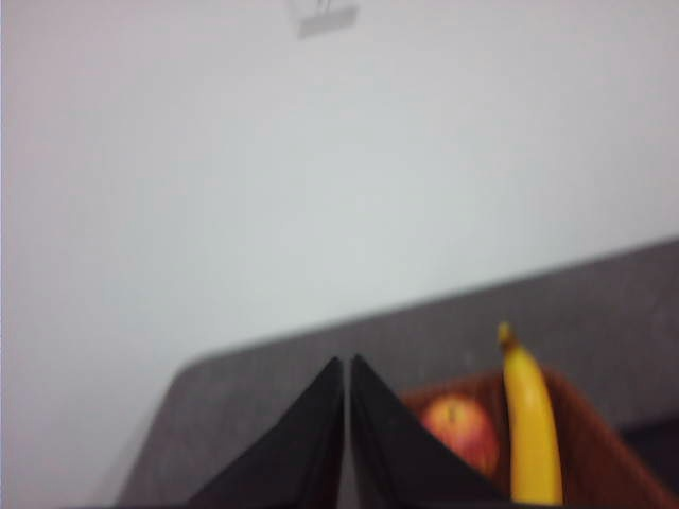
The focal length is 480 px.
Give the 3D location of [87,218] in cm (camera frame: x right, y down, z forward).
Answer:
(-37.8, -5.3, 70.4)

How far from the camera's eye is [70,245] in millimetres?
714

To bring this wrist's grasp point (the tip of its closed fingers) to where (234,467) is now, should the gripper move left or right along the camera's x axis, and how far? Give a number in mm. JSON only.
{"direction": "left", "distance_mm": 18}

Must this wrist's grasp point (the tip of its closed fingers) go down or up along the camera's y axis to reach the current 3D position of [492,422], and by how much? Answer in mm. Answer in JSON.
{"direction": "down", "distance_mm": 131}

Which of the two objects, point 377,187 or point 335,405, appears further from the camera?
point 377,187

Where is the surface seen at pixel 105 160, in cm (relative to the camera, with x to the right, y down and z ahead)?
(-34.1, -13.4, 68.3)

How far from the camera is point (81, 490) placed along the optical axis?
849 millimetres

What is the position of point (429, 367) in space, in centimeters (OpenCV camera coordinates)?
(10.7, 14.7, 63.2)

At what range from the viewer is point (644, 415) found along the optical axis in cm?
47.6

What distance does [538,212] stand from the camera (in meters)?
0.785

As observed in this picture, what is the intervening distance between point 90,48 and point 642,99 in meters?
0.803

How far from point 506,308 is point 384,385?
672mm

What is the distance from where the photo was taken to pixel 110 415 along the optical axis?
2.650 feet

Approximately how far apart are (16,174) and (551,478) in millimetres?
745

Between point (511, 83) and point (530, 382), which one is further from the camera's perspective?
point (511, 83)

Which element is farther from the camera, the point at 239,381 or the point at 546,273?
the point at 546,273

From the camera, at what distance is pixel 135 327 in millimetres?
763

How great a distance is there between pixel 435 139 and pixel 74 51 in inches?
20.04

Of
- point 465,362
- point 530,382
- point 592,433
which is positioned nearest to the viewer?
point 592,433

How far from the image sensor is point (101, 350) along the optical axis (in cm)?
76.8

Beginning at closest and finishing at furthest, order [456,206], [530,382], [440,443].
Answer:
[440,443] < [530,382] < [456,206]

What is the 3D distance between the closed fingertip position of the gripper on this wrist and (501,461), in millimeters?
359

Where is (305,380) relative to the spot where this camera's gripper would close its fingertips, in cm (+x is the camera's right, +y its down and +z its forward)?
(-6.1, 14.6, 55.3)

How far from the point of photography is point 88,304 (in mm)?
744

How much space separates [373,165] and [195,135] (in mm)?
261

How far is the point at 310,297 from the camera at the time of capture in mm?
783

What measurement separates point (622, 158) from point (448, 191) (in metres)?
0.288
